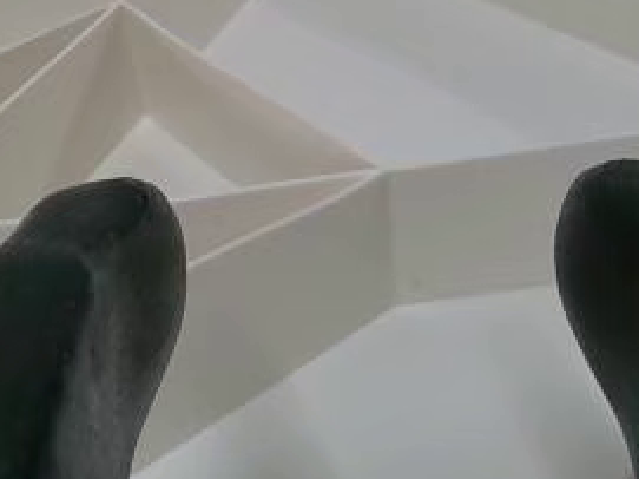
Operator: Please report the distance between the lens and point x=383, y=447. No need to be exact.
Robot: 16 centimeters
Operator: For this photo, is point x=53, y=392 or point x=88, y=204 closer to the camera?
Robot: point x=53, y=392
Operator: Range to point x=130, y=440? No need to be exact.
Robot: 9 centimeters
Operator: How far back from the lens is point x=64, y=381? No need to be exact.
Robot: 7 centimeters
